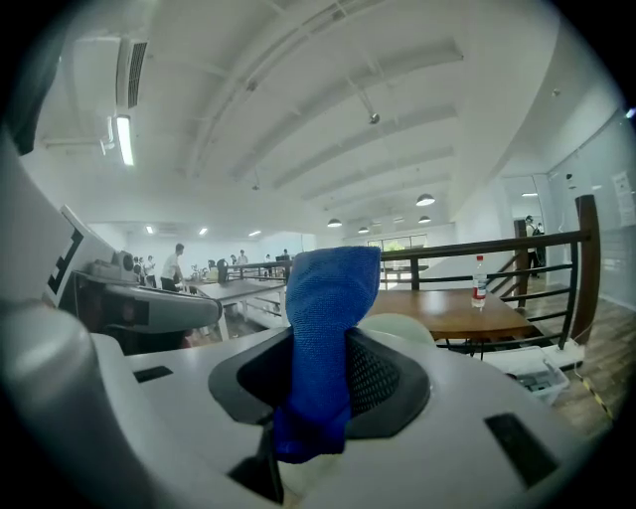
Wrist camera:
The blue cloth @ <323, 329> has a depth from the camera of 8.5 centimeters.
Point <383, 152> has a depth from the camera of 326.6 centimeters.
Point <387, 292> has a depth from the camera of 100.1 centimeters.
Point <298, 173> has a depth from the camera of 397.0 centimeters.
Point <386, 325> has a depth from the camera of 46.9 centimeters.
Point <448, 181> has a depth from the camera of 377.6 centimeters.
